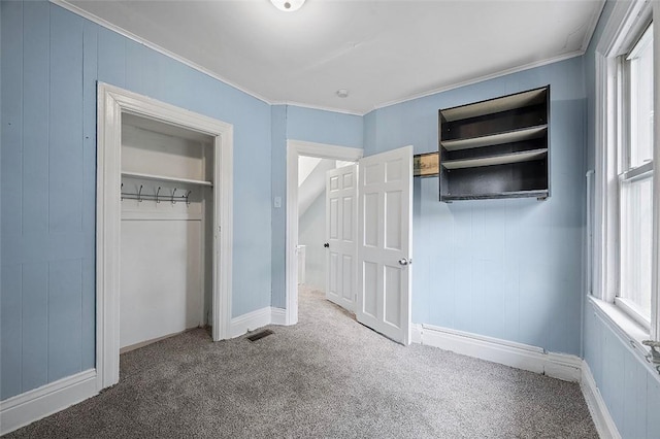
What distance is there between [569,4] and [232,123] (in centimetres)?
261

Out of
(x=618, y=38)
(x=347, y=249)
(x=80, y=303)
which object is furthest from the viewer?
(x=347, y=249)

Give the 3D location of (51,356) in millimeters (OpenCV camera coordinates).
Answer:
(-1657, 812, 1688)

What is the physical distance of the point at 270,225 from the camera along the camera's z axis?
318cm

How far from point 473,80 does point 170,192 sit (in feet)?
10.1

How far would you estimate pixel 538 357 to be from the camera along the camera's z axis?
2219mm

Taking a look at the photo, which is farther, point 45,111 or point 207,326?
point 207,326

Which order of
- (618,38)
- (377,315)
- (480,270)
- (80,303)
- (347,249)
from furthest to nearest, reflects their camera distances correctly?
(347,249) > (377,315) > (480,270) > (80,303) > (618,38)

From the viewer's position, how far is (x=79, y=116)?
1.79 metres

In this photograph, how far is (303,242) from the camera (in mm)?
5230

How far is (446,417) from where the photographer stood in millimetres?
1687

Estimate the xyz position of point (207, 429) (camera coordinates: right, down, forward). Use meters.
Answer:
(-0.68, 1.17, 1.58)

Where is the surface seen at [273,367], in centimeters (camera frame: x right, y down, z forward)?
(-45, 118, 226)

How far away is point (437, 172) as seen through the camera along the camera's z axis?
2.66 m

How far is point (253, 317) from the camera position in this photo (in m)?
2.98

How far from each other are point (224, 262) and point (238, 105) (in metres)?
1.54

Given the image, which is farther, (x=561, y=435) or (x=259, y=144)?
(x=259, y=144)

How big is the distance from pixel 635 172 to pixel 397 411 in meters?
1.82

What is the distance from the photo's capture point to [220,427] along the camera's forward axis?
160cm

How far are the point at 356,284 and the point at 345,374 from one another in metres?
1.22

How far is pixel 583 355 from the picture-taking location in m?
2.06

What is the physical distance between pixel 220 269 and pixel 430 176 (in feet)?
7.19

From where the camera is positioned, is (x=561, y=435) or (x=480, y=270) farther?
(x=480, y=270)
